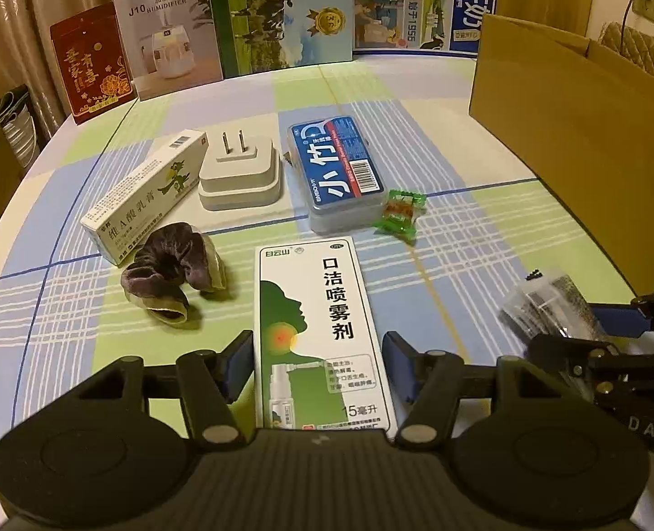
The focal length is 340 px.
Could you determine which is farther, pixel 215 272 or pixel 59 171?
pixel 59 171

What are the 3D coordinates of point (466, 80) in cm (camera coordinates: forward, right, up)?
(41.6, 20.7, 27.1)

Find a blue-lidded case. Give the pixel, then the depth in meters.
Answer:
(336, 171), 0.219 meters

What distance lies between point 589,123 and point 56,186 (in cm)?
51.5

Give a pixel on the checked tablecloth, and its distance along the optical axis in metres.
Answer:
(465,249), 0.219 metres

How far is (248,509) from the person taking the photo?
0.04 metres

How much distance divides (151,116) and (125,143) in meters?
0.07

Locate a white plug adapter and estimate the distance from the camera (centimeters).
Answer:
(240,171), 23.1 centimeters

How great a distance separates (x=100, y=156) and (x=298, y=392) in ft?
1.17

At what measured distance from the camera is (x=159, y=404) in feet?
0.49

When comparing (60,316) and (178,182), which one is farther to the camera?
(178,182)

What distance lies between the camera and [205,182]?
230 millimetres

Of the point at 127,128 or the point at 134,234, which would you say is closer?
the point at 134,234

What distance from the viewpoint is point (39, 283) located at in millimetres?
202

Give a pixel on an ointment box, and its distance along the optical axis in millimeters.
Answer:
[147, 194], 219 millimeters

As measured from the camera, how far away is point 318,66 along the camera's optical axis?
17.42 inches

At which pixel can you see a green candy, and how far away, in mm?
[398,212], 226 mm

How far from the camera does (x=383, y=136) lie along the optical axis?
30.8 centimetres

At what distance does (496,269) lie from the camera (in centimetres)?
20.6

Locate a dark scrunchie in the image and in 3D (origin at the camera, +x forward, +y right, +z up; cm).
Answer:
[165, 280], at (17.1, -8.9, -0.9)

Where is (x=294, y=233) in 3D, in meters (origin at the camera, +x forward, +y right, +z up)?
(0.232, -0.023, 0.022)

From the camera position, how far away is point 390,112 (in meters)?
0.34

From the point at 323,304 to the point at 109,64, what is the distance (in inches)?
18.83
